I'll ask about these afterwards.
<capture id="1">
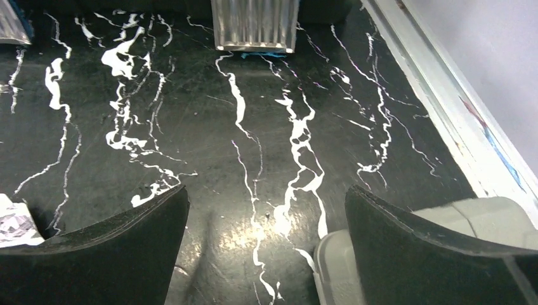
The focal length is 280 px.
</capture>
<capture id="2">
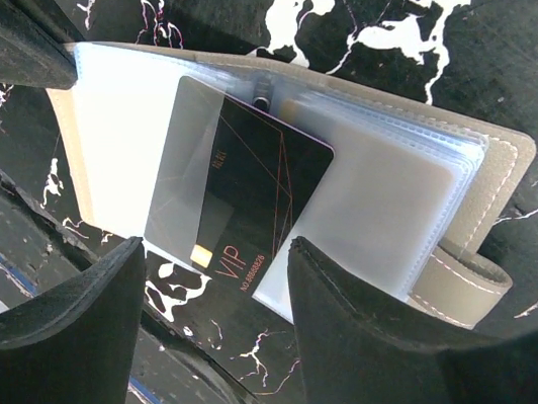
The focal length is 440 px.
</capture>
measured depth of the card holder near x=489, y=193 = 12.4 centimetres.
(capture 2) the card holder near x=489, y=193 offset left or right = Right: 7.8 centimetres.
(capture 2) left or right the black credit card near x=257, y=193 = Right.
